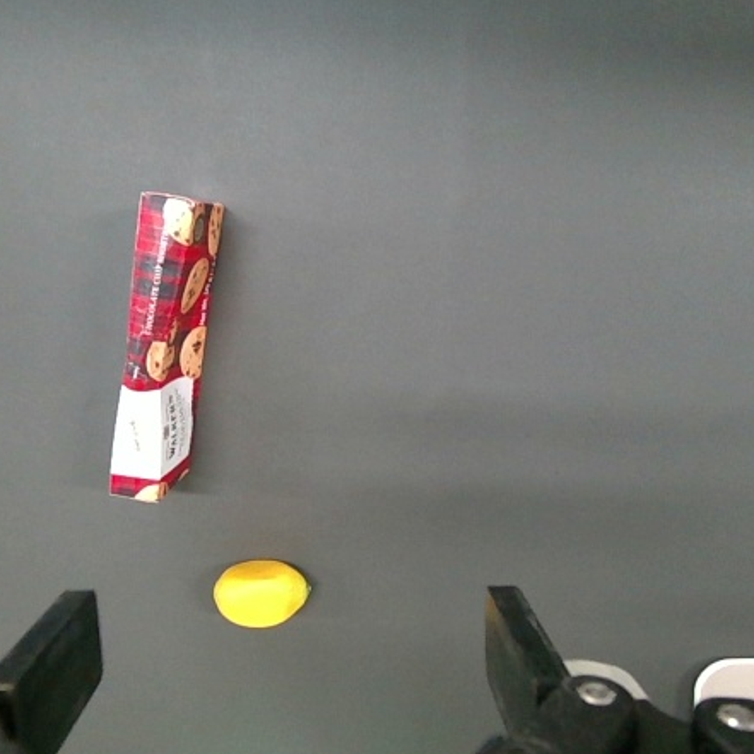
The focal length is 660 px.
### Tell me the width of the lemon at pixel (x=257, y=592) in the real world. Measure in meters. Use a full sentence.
The real-world width of the lemon at pixel (x=257, y=592) is close to 0.056 m.

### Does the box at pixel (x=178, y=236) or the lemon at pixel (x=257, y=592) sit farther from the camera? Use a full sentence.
Given the box at pixel (x=178, y=236) and the lemon at pixel (x=257, y=592), the farther one from the lens is the lemon.

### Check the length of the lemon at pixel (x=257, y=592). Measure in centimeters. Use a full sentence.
From one end to the other, the lemon at pixel (x=257, y=592) is roughly 8.1 cm.

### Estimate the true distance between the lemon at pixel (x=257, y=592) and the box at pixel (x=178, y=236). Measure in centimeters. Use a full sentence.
Between the lemon at pixel (x=257, y=592) and the box at pixel (x=178, y=236), the distance is 30.1 cm.

